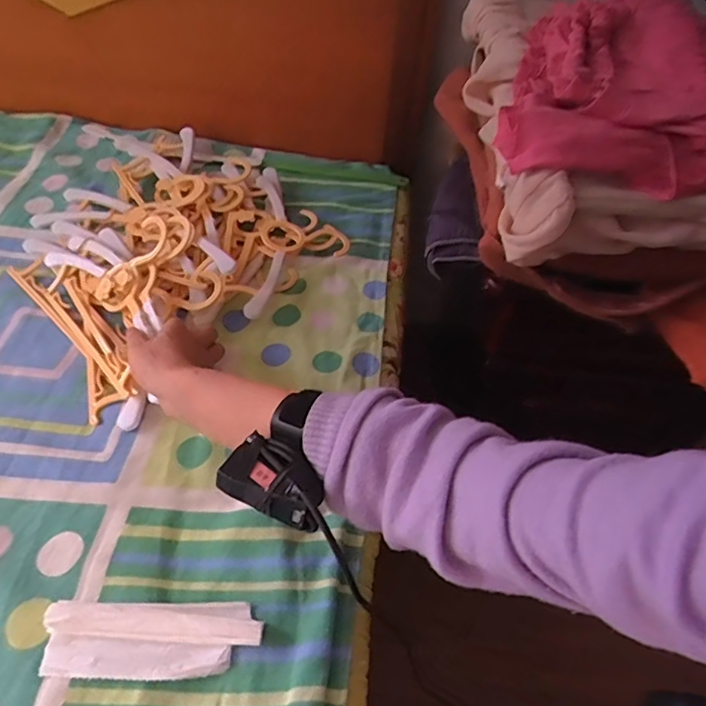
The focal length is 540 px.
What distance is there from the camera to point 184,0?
764 millimetres

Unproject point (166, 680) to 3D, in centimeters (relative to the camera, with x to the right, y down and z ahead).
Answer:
(-13.8, 24.3, 40.1)

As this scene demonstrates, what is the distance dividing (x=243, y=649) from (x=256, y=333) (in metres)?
0.322

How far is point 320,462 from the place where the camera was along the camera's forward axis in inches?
14.94

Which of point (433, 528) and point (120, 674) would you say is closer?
point (433, 528)

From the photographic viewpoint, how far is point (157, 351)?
0.480 meters

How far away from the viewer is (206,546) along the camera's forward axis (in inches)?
18.54

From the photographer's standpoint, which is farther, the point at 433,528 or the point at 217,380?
the point at 217,380

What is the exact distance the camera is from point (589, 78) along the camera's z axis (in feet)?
1.525

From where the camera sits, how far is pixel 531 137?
43.8 centimetres

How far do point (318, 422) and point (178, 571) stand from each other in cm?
19.4

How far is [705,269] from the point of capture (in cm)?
50.6

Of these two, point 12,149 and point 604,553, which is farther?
point 12,149

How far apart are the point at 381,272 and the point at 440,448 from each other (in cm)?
40.4

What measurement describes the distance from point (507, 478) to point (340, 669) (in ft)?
0.751

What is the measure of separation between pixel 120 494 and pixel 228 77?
2.137 feet

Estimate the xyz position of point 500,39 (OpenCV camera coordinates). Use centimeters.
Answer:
(15.5, -33.0, 57.7)

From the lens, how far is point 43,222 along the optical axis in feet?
2.386

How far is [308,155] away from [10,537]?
2.306ft

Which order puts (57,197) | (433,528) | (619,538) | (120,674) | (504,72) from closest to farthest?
(619,538) → (433,528) → (120,674) → (504,72) → (57,197)

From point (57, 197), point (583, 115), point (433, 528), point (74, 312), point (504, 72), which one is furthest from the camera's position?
point (57, 197)

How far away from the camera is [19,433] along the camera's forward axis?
531 mm

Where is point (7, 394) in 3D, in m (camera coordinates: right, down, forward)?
(-0.349, 0.042, 0.561)
